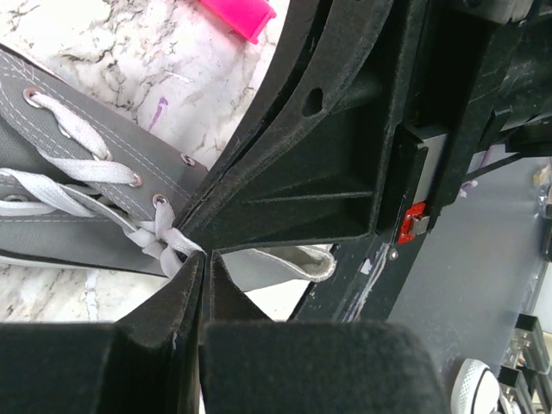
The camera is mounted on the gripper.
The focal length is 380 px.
**Tell me if the tool tip is pointed at the pink bar with no more than 1.9 cm of miss.**
No

**How far must I translate sideways so my jaws align with the shoe seen at (11, 176) in centimetres? Reply in plain English.**
Estimate: 7.0 cm left.

**Distance from the jaw tips to the pink bar along the approach axis in centimetres? Reply in plain English.**
16.9 cm along the approach axis.

